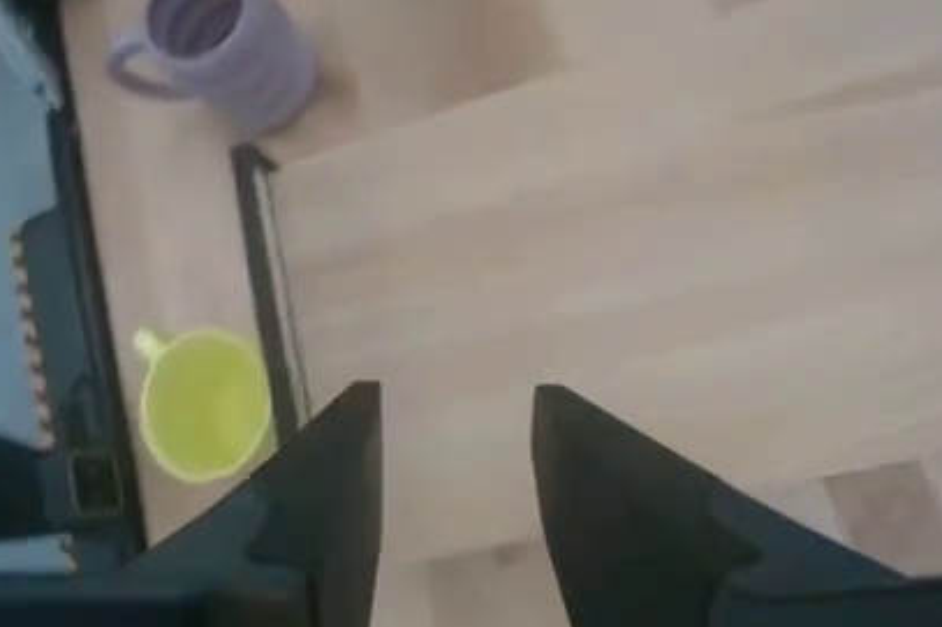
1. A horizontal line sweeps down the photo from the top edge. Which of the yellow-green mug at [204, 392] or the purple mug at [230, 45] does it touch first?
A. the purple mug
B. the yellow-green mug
A
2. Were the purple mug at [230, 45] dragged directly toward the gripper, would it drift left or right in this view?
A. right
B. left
A
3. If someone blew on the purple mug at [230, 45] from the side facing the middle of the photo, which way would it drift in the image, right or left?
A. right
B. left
B
